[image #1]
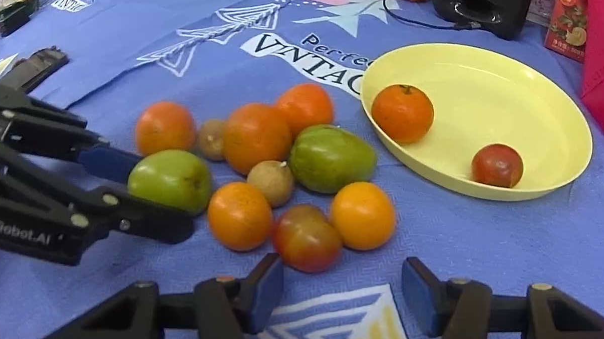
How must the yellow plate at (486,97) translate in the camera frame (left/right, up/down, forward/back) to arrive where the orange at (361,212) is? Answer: left by 11.6 cm, down by 8.5 cm, back by 12.9 cm
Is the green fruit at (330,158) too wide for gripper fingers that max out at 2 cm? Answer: yes
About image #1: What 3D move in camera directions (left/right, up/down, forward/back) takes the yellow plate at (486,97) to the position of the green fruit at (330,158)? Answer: left by 13.0 cm, down by 5.9 cm, back by 10.2 cm
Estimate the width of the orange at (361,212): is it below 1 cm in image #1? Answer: no
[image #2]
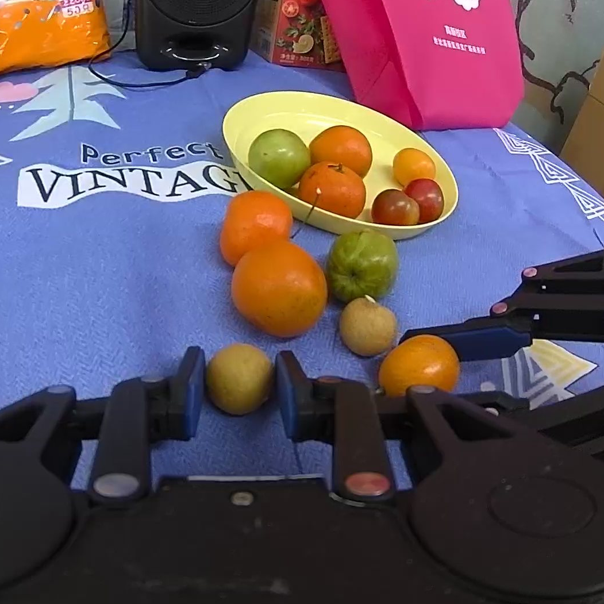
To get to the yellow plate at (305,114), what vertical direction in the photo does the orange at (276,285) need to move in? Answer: up
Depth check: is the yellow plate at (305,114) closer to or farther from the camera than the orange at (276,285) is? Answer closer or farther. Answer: farther
